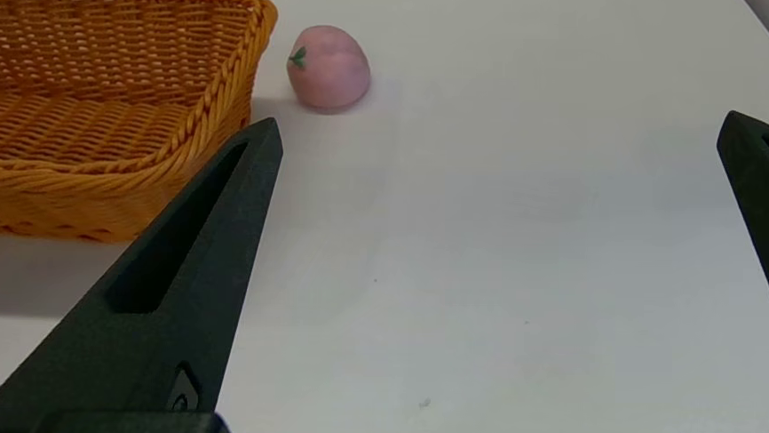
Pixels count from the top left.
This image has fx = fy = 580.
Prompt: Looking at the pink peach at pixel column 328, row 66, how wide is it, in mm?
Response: roughly 57 mm

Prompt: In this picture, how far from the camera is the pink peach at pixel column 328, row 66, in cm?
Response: Approximately 40.4 cm.

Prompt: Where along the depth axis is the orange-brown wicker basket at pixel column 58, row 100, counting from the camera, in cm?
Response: It's roughly 43.2 cm from the lens.

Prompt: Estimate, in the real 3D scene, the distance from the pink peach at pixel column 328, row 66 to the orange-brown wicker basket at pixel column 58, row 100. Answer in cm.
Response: Around 21.4 cm, point to point.

